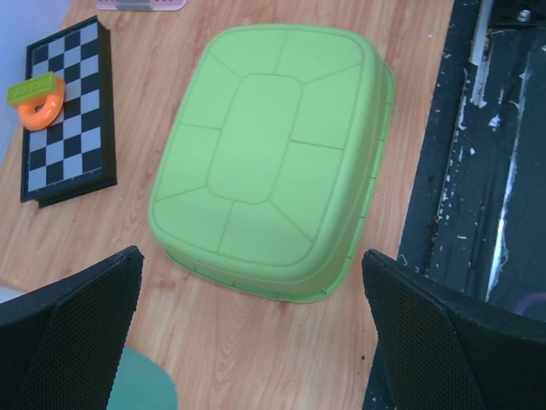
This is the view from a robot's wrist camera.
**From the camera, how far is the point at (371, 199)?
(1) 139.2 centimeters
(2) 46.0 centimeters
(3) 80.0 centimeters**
(2) 46.0 centimeters

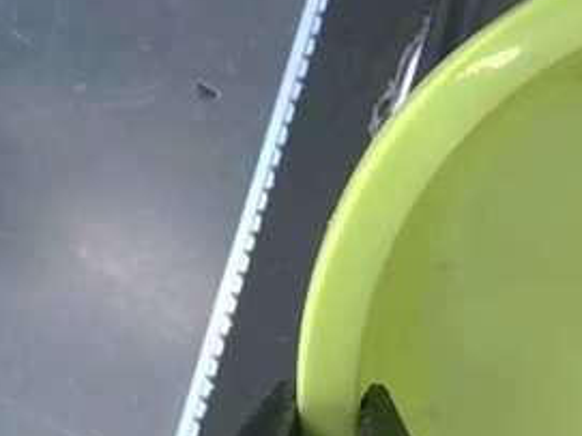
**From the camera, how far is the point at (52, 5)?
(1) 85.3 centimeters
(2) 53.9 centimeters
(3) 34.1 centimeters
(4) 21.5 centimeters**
(2) 53.9 centimeters

